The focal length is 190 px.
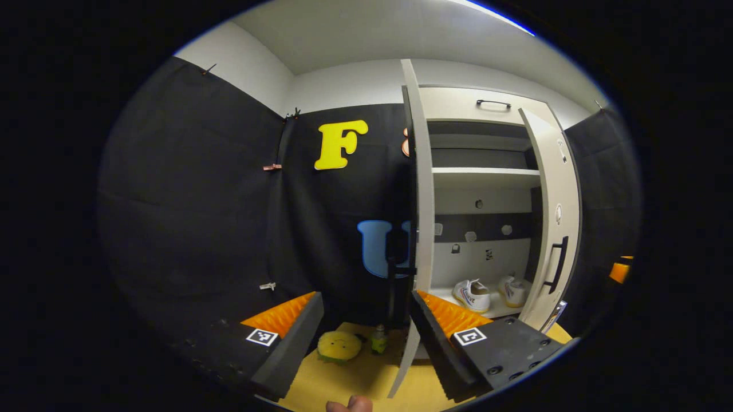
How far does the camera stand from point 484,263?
23.28 inches

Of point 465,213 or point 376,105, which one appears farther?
point 376,105

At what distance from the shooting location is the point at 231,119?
597 millimetres

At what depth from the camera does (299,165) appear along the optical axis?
95.7 centimetres

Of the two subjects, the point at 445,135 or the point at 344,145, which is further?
the point at 344,145

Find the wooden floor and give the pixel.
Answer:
[354,377]

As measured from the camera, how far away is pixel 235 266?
0.627 m

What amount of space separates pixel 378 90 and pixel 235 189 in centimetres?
109.8

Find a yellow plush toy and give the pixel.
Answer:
(339, 346)

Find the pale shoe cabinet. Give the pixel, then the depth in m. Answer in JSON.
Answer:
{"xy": [484, 106], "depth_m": 0.370}

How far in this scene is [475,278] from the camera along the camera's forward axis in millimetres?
597

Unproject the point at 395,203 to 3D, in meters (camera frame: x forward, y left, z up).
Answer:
(0.857, -0.134, 0.026)

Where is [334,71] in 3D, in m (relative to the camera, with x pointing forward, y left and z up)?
(1.151, 0.282, 1.350)

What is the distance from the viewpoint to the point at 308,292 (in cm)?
87.0

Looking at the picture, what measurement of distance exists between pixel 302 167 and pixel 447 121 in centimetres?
80.2

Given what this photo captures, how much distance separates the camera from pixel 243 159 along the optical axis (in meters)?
0.713

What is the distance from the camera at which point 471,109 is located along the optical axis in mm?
383

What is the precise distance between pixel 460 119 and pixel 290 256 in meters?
0.991

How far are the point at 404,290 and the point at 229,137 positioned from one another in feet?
3.915

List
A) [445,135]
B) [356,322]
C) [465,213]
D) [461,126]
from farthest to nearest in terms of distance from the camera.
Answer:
[356,322], [465,213], [445,135], [461,126]

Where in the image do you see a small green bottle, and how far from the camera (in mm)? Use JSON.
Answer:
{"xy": [378, 339], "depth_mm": 549}
